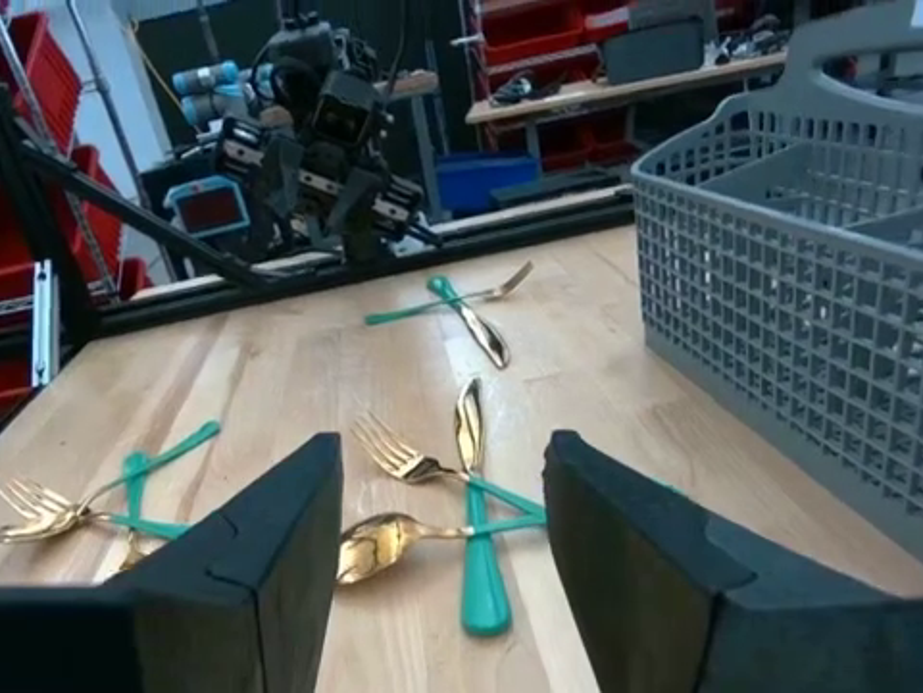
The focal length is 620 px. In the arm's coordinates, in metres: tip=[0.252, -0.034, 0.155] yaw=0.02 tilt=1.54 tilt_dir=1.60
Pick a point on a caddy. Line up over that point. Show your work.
Caddy: pixel (843, 251)
Where the gripper would land: below the picture
Offset right in the picture ≈ 0.174 m
Offset up in the picture ≈ 0.157 m
Picture right, in the arm's axes = (cos(yaw), sin(yaw)) = (cos(0.02), sin(0.02)) = (1.000, 0.020)
Picture up, in the arm's axes = (-sin(yaw), cos(yaw)) = (-0.020, 1.000)
Move = offset right · picture right + offset up · picture up = 0.174 · (1.000, 0.020) + 0.157 · (-0.020, 1.000) = (0.171, 0.160) m
Target = tip + move = (0.252, -0.034) + (0.171, 0.160) = (0.423, 0.126) m
Distance to move = √(0.171² + 0.160²) = 0.234 m
Lined up before the move (within 0.02 m)? 0.234 ≥ 0.02, so no
